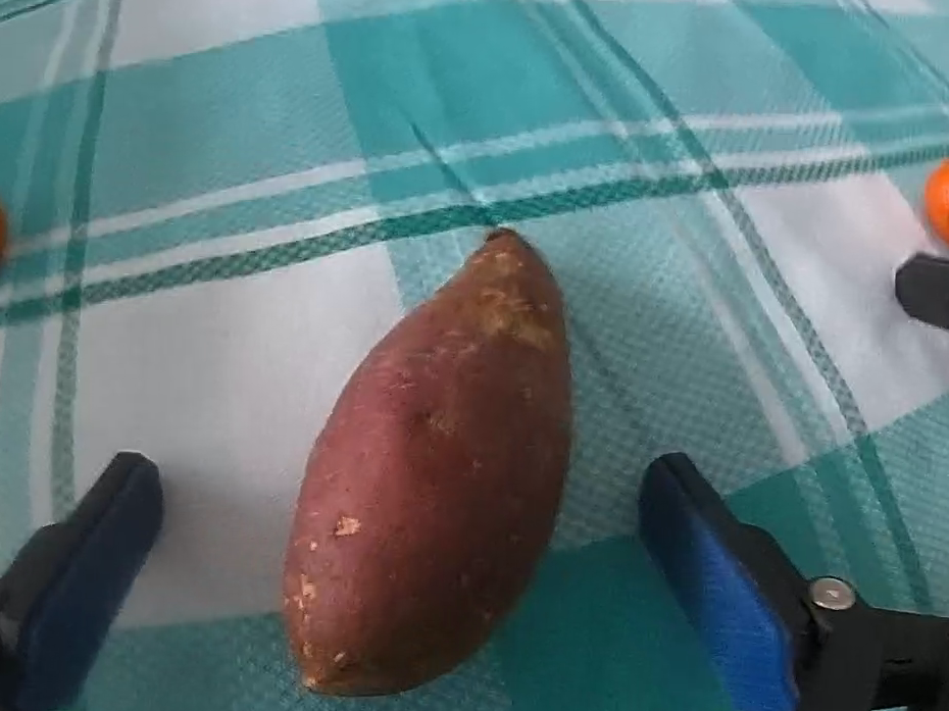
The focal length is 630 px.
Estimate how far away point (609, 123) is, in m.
0.170
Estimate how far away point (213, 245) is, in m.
0.150
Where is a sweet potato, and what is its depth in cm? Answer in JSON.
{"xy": [434, 491], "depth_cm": 8.1}
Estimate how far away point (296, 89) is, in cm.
18.3
